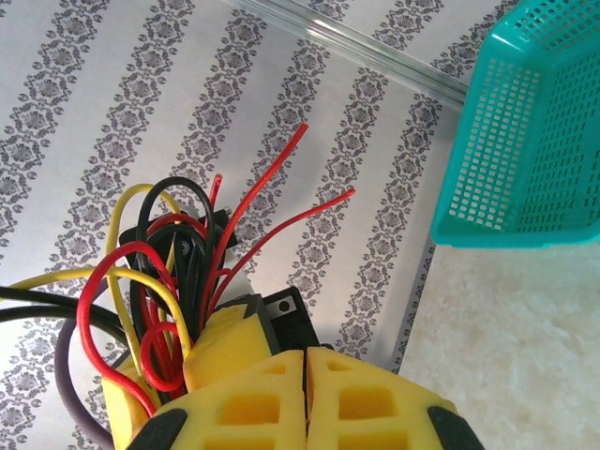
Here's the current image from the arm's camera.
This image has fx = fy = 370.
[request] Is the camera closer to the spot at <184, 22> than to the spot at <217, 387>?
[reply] No
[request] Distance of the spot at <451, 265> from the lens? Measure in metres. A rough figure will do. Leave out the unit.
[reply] 0.63
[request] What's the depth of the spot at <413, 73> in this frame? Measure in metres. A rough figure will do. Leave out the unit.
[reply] 0.76
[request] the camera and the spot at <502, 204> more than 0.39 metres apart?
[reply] Yes
